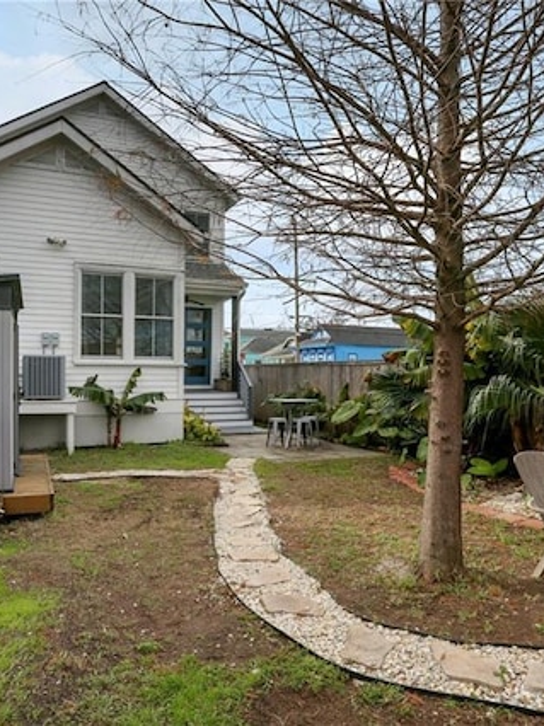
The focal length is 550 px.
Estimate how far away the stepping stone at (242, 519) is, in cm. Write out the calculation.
Edge pixels: (222, 518), (263, 523)
Real size: about 43.3 cm
Apparent size = sqrt((263 - 222)^2 + (523 - 518)^2) = 41 px
Depth = focal length * real size / apparent size = 550 * 43.3 / 41 = 580.9 cm
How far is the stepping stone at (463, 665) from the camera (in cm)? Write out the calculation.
Edge pixels: (434, 657), (502, 674)
Real size: about 36.6 cm
Apparent size = sqrt((502 - 434)^2 + (674 - 657)^2) = 70 px
Depth = focal length * real size / apparent size = 550 * 36.6 / 70 = 287.6 cm
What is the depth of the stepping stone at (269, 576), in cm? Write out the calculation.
Edge pixels: (242, 582), (289, 572)
Real size: about 36.3 cm
Apparent size = sqrt((289 - 242)^2 + (582 - 572)^2) = 48 px
Depth = focal length * real size / apparent size = 550 * 36.3 / 48 = 415.9 cm
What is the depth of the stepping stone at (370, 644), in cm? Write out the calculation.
Edge pixels: (345, 638), (391, 649)
Real size: about 26.5 cm
Apparent size = sqrt((391 - 345)^2 + (649 - 638)^2) = 47 px
Depth = focal length * real size / apparent size = 550 * 26.5 / 47 = 310.1 cm
